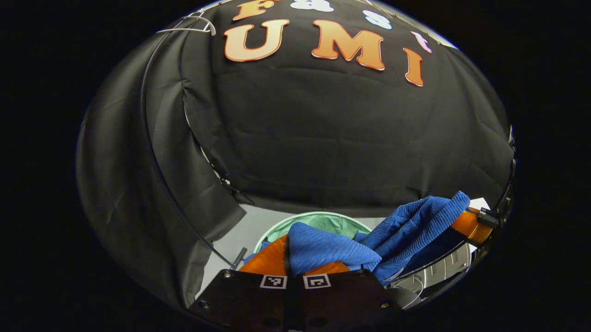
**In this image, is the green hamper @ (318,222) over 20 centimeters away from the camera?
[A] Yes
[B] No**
[A]

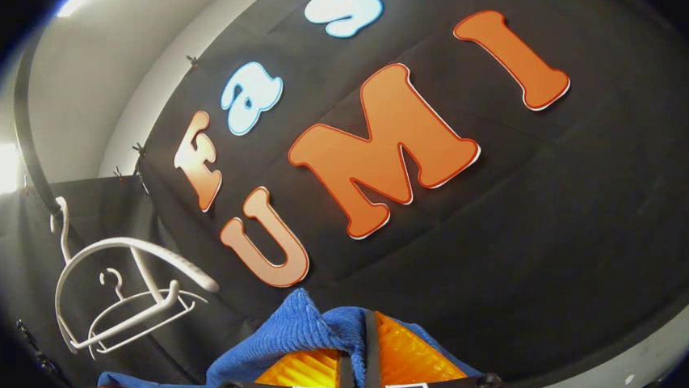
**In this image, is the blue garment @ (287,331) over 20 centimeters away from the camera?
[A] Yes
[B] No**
[B]

